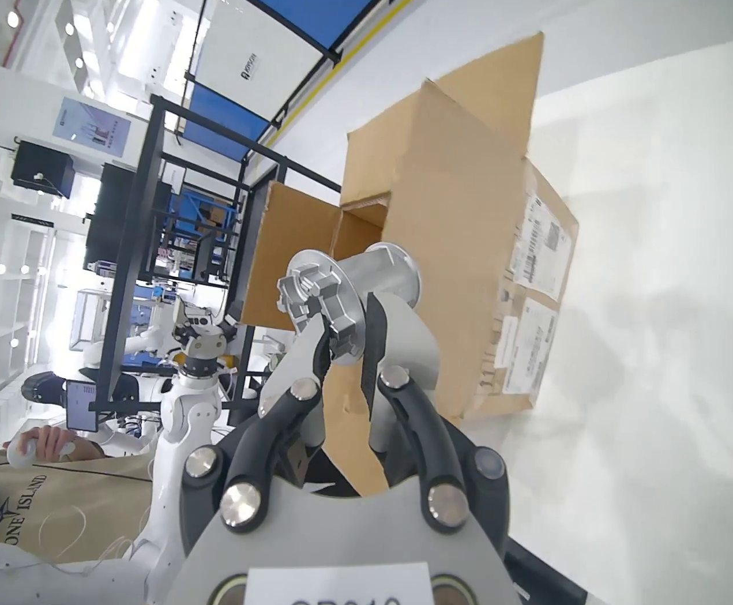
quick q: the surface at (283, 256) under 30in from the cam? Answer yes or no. Yes.
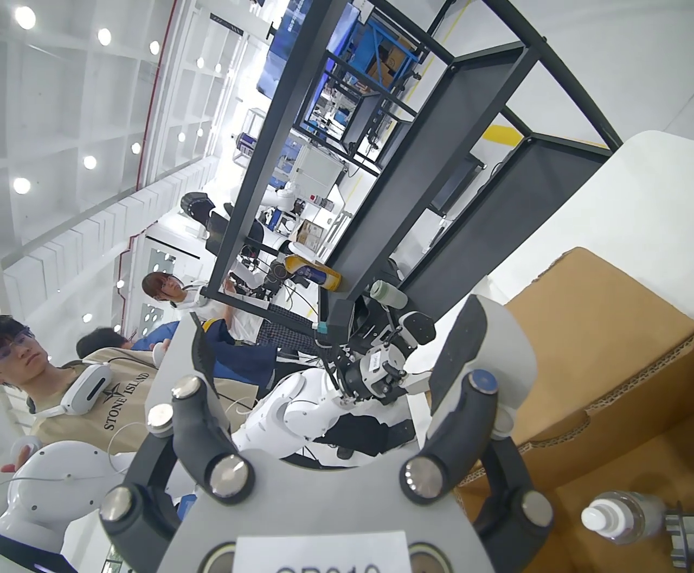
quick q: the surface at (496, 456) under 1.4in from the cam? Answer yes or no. No.
